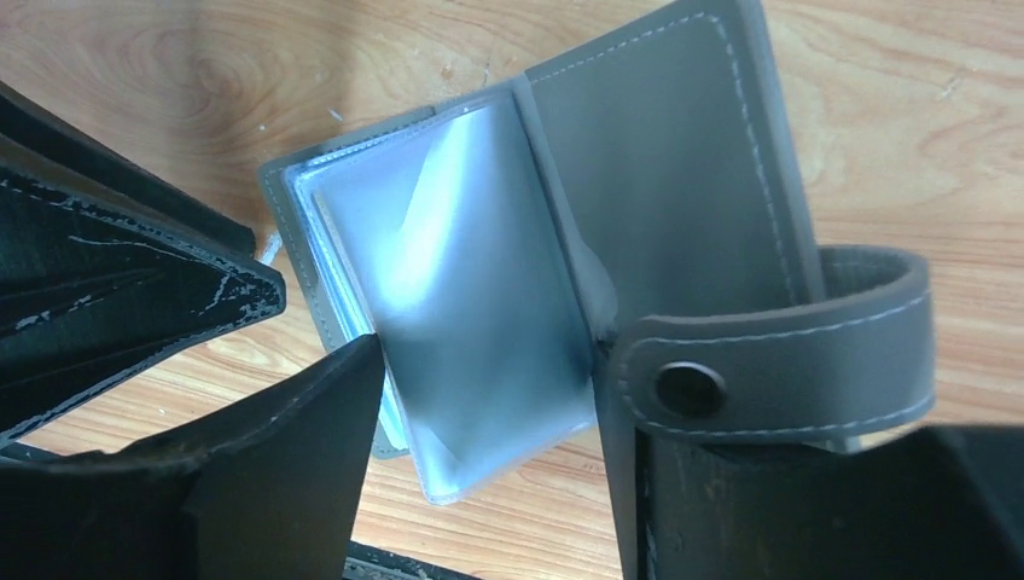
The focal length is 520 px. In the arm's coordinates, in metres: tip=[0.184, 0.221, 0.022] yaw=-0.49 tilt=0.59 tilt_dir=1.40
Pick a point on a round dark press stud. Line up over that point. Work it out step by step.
Round dark press stud: pixel (687, 383)
Spot straight below the gripper: (486, 349)
Offset right in the image ≈ 0.046 m
Offset up in the image ≈ 0.028 m, after correcting for the viewing angle (in raw pixels, the point is below the landing spot)
Image right, in the arm's axes = (cos(yaw), sin(yaw)) = (cos(-0.49), sin(-0.49)) = (0.882, -0.471)
Image up, in the arm's axes = (-sin(yaw), cos(yaw)) = (0.471, 0.882)
Move = offset right * image right + offset up * image up = 0.046 * (0.882, -0.471) + 0.028 * (0.471, 0.882) = (0.054, 0.003) m
New position = tip + move = (0.184, 0.221) + (0.054, 0.003) = (0.238, 0.224) m
Distance to move = sqrt(0.054^2 + 0.003^2) = 0.054 m
Lined up already (within 0.02 m)? 0.054 >= 0.02, so no
